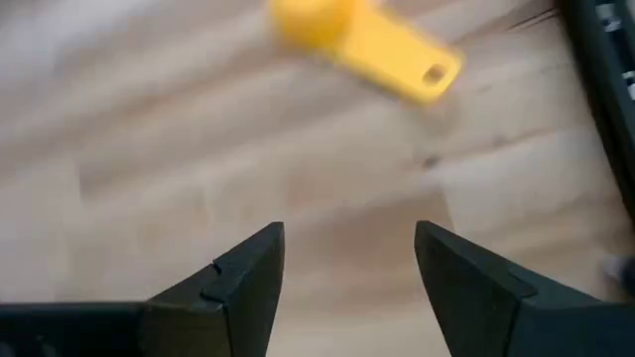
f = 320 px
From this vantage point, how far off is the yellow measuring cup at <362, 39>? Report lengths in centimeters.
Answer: 19.6cm.
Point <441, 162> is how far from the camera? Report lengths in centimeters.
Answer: 19.2cm.
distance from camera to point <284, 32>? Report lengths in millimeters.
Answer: 209mm.
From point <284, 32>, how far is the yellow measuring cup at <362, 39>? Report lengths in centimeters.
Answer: 5.2cm.
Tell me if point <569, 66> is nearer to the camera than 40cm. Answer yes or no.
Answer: Yes.
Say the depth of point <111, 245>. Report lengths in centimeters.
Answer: 23.2cm.
